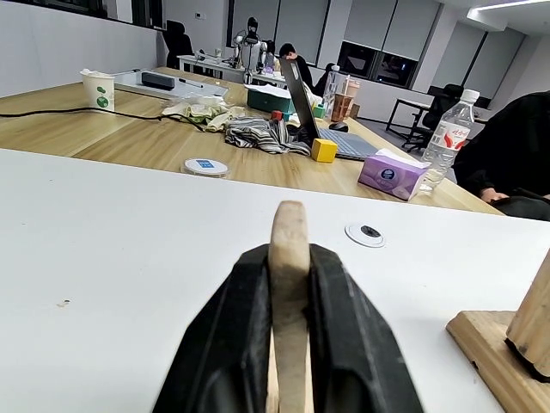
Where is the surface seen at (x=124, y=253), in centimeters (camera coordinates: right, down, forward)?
(-14.9, 2.5, 24.4)

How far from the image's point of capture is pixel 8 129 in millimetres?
445

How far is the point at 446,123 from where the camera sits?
57.1 centimetres

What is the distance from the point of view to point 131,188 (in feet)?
1.11

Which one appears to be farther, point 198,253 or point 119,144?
point 119,144

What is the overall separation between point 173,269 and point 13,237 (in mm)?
145

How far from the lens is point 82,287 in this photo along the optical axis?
0.674 feet

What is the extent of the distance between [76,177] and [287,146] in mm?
451

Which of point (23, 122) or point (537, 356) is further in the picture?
point (23, 122)

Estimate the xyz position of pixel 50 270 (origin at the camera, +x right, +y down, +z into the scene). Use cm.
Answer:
(-19.0, 3.6, 21.2)

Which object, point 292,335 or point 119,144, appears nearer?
point 292,335

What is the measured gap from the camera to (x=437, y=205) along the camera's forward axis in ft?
1.85

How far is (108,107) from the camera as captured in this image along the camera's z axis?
0.63m

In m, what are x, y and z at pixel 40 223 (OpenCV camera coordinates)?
(-0.238, -0.003, 0.255)

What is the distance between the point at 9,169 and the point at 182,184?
20.3cm

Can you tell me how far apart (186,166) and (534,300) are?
454 millimetres

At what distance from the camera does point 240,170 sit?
19.52 inches

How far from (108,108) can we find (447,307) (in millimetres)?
780

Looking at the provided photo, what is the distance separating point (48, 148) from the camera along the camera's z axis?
419 millimetres

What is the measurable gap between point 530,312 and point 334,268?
20.7 centimetres

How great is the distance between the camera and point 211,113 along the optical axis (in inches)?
29.52

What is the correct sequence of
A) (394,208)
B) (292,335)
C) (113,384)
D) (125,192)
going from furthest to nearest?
(394,208)
(125,192)
(113,384)
(292,335)

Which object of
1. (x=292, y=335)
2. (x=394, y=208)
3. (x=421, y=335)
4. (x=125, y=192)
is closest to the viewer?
(x=292, y=335)
